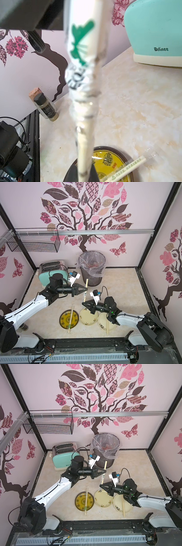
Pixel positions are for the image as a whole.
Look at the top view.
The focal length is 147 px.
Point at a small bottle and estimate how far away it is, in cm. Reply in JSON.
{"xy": [46, 108], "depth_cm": 53.3}
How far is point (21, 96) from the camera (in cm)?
68.5
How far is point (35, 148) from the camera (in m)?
0.49
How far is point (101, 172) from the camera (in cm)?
30.0
